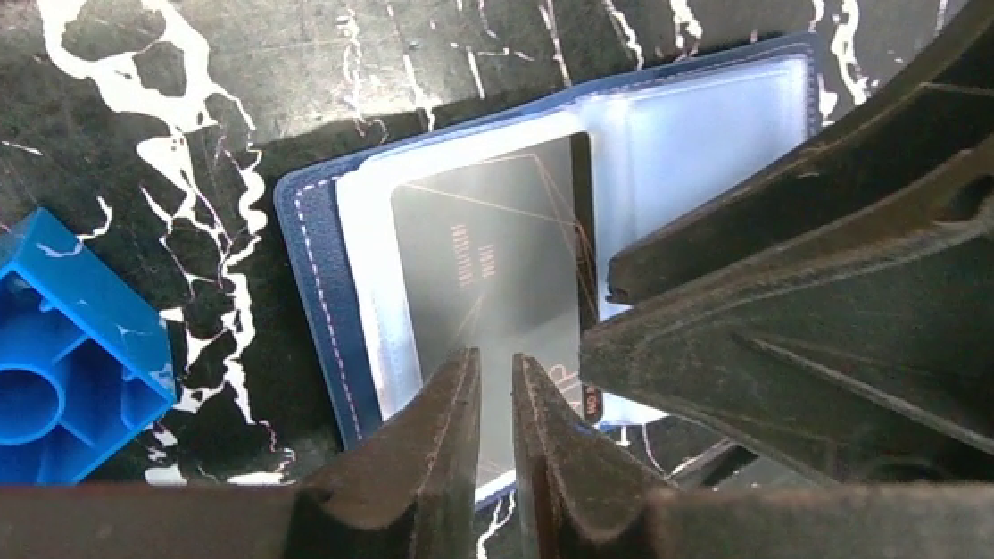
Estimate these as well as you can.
Horizontal alignment with the blue toy brick near (34, 359) requires moving which way, left or right? Reply in plain English.
Answer: Horizontally, the blue toy brick near (34, 359) is offset from the gripper to the left.
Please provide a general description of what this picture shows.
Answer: The picture shows dark gripper parts in front of an open blue wallet containing a dark card, with a blue plastic block to the left, on a black surface with white marbling.
Along the gripper's axis, how far is the dark credit card near (482, 270) ahead of the jaws? (Unit: centimeters) Reply in plain English.
Answer: Moving straight along its axis, the tool tip reaches the level of the dark credit card near (482, 270) after 2.8 cm.
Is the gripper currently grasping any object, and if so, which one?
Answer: The gripper does not appear to be grasping anything.
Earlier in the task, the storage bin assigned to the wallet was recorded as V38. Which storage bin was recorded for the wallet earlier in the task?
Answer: The storage bin recorded for the wallet was V38.
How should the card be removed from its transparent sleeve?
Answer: The card should be slid out gently by its edge, without bending it or tearing the sleeve.
